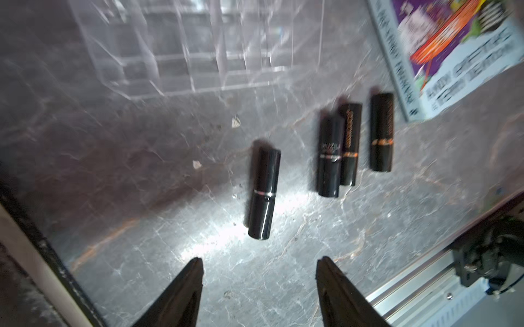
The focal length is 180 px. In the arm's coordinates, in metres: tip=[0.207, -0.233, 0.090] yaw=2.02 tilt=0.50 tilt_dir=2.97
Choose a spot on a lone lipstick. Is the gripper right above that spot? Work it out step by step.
Lone lipstick: pixel (263, 195)
Where the gripper would land: (233, 214)
Gap right in the picture ≈ 0.023 m
Gap up in the picture ≈ 0.019 m
Picture right, in the arm's axes = (cos(yaw), sin(yaw)) = (cos(2.02), sin(2.02)) = (-0.434, 0.901)
Picture up, in the arm's axes = (-sin(yaw), cos(yaw)) = (-0.901, -0.434)
Move = gap right * picture right + gap up * picture up = 0.023 * (-0.434, 0.901) + 0.019 * (-0.901, -0.434) = (-0.027, 0.012) m
Goal = tip + move = (0.207, -0.233) + (-0.027, 0.012) = (0.180, -0.221) m
Distance to move = sqrt((-0.027)^2 + 0.012^2) = 0.030 m
Lined up (within 0.02 m)? 0.030 >= 0.02, so no
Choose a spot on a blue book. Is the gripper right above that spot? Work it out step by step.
Blue book: pixel (454, 56)
Where the gripper would land: (233, 214)
Gap right in the picture ≈ 0.239 m
Gap up in the picture ≈ 0.150 m
Picture right, in the arm's axes = (cos(yaw), sin(yaw)) = (cos(2.02), sin(2.02)) = (-0.434, 0.901)
Picture up, in the arm's axes = (-sin(yaw), cos(yaw)) = (-0.901, -0.434)
Move = gap right * picture right + gap up * picture up = 0.239 * (-0.434, 0.901) + 0.150 * (-0.901, -0.434) = (-0.239, 0.150) m
Goal = tip + move = (0.207, -0.233) + (-0.239, 0.150) = (-0.032, -0.083) m
Distance to move = sqrt((-0.239)^2 + 0.150^2) = 0.282 m
Lined up (within 0.02 m)? 0.282 >= 0.02, so no
